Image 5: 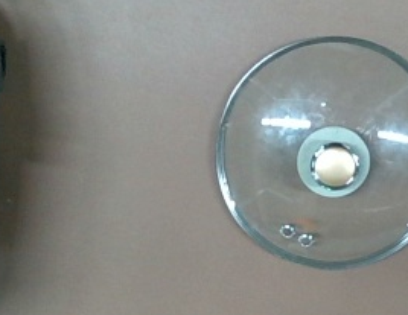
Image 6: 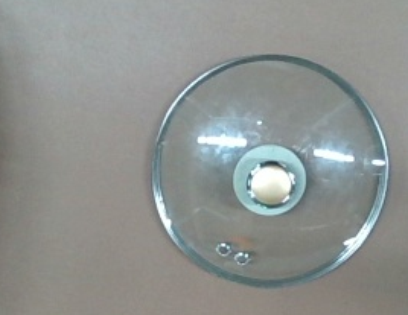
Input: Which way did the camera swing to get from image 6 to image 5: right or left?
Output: left
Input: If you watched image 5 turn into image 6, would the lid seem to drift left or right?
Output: left
